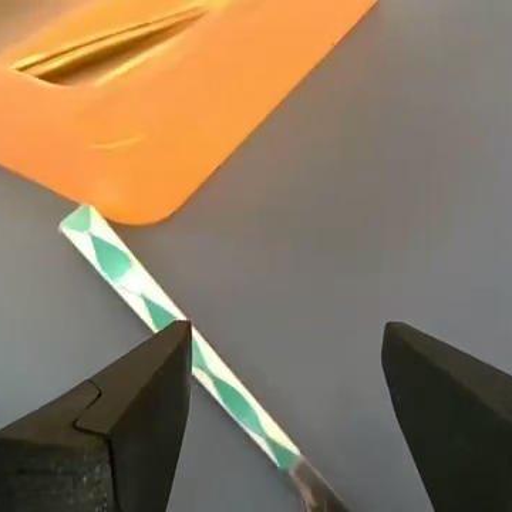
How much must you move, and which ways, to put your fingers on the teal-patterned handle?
68 millimeters left, 9 millimeters up and 62 millimeters forward.
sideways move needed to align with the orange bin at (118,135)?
50 millimeters left.
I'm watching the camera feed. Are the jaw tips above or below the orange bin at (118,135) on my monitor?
Below.
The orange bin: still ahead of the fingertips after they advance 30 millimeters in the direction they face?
Yes.
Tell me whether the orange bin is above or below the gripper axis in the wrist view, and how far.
43 millimeters up.
